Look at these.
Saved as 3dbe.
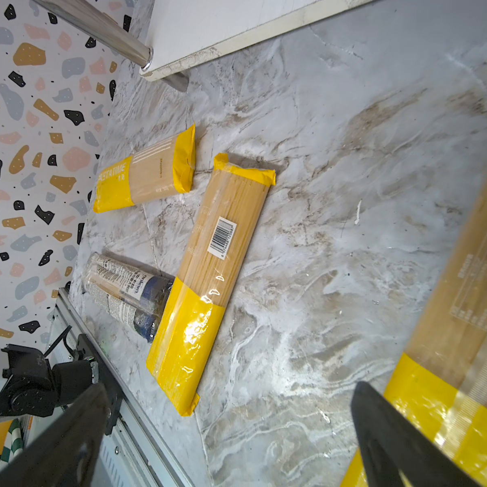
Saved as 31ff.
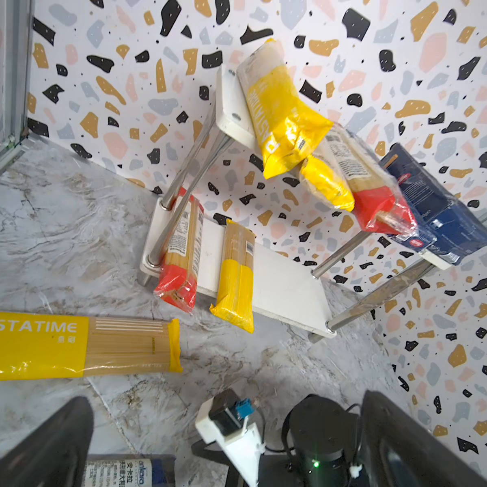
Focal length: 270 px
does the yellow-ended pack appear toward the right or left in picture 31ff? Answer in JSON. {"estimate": "left"}
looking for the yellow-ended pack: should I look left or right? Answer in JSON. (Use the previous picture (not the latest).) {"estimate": "left"}
